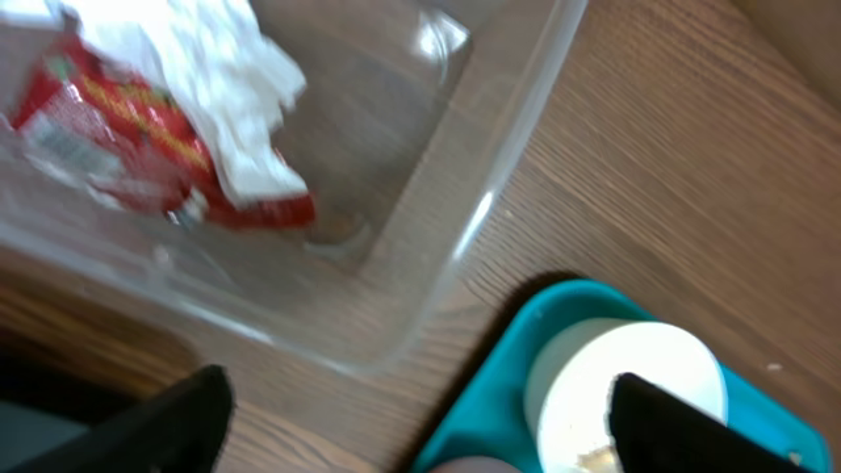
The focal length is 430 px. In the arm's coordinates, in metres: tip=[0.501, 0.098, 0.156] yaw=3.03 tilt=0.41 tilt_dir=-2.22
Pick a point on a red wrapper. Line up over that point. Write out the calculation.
Red wrapper: at (112, 132)
Spot straight below the gripper: (361, 266)
Offset right in the picture: about -0.112 m
Offset up in the picture: about 0.069 m
Picture right, in the arm's axes = (cos(yaw), sin(yaw)) = (cos(3.03), sin(3.03)) = (-0.994, 0.111)
Picture up, in the arm's axes = (-sin(yaw), cos(yaw)) = (-0.111, -0.994)
Move = offset right * picture right + offset up * picture up = -0.112 * (-0.994, 0.111) + 0.069 * (-0.111, -0.994) = (0.104, -0.081) m
Target = tip + move = (0.501, 0.098) + (0.104, -0.081) = (0.605, 0.017) m
Length of the move = sqrt(0.104^2 + (-0.081)^2) = 0.132 m
Lined up before the move (within 0.02 m)? 0.132 >= 0.02, so no
